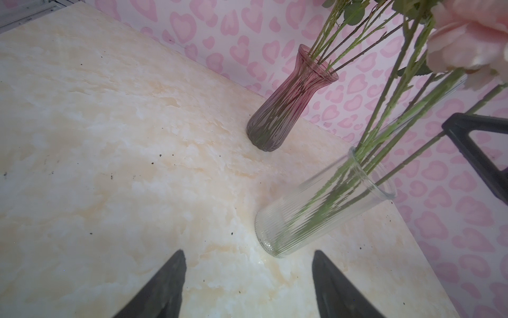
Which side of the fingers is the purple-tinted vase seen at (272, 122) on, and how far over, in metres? For the purple-tinted vase seen at (272, 122): 0.063 metres to the right.
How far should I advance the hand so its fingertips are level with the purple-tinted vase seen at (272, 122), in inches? The purple-tinted vase seen at (272, 122): 13.3 inches.
